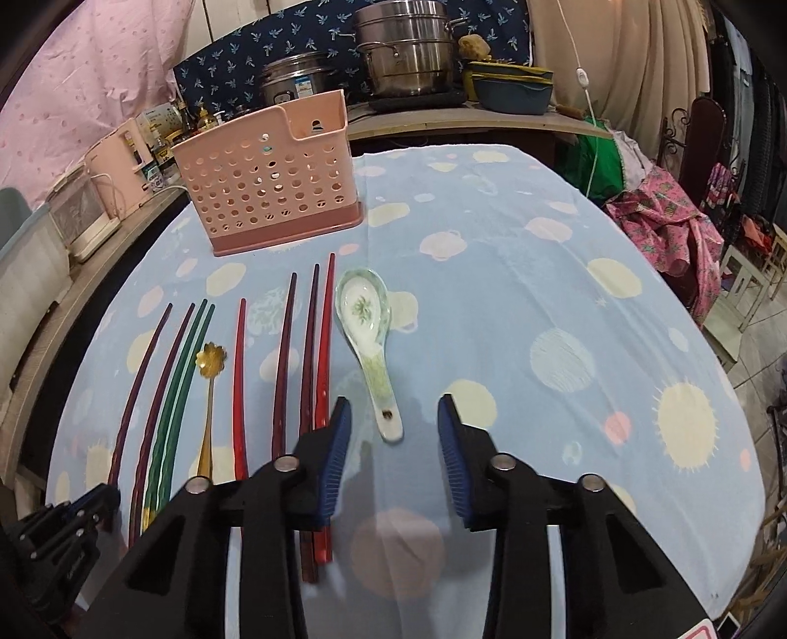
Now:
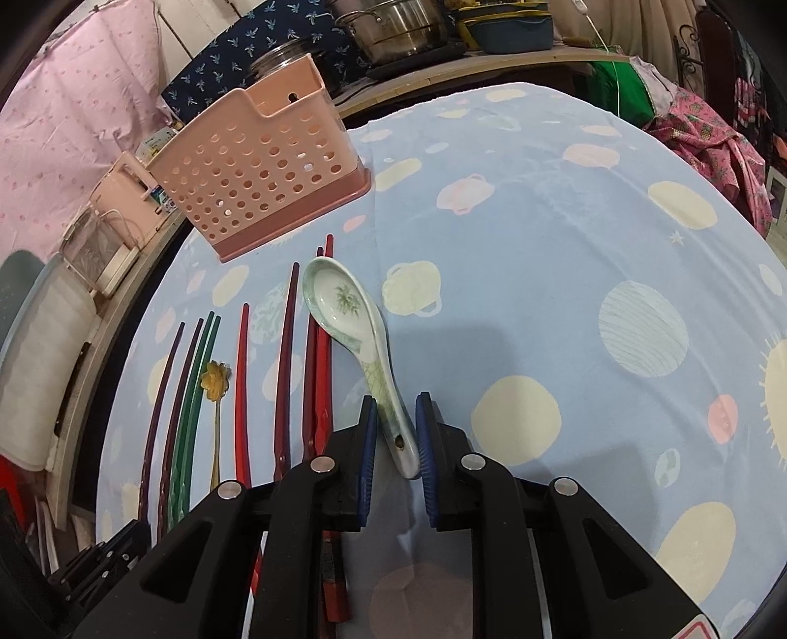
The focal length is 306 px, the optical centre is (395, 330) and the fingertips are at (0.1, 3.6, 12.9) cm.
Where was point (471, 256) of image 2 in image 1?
[443, 294]
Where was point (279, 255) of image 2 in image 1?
[276, 262]
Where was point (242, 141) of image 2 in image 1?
[268, 154]
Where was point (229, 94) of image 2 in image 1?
[271, 109]
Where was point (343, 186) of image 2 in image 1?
[341, 214]
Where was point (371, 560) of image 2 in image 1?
[350, 506]
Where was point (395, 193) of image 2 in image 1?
[385, 231]
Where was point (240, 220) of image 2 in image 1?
[244, 223]
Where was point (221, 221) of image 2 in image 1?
[226, 218]
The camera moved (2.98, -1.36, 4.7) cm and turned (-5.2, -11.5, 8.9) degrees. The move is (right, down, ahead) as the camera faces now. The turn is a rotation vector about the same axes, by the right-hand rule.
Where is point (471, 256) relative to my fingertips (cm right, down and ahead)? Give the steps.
Match in image 1: (443, 294)
Lens distortion: too large to triangulate
Estimated depth: about 15.7 cm
Right of the camera: about 4.1 cm
Down from the camera: about -4.0 cm
From the fingertips = (right, down, depth) - fingertips = (4.1, -4.0, 15.7) - (0.1, 3.6, 12.9) = (4.0, -7.6, 2.8) cm
Between the fingers? no
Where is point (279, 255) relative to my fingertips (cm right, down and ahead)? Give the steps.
Match in image 1: (276, 262)
Lens distortion: small
Corrected for the turn = (276, 262) rotated by (5.2, 11.5, -8.9) degrees = (330, 251)
Shift in x = 330 - 279 = 51 px
Pixels from centre = 330 - 395 = -65 px
Depth = (focal length * move right - pixels from centre * move ahead) / shift = (306 * 2.98 - (-65) * 4.7) / 51 = (911.88 - (-305.5)) / 51 = 1217.38 / 51 = 23.9 cm
Right of the camera: about -9.8 cm
Down from the camera: about -6.4 cm
From the fingertips = (right, down, depth) - fingertips = (-9.8, -6.4, 23.9) - (0.1, 3.6, 12.9) = (-9.9, -10.0, 11.0) cm
Between the fingers? no
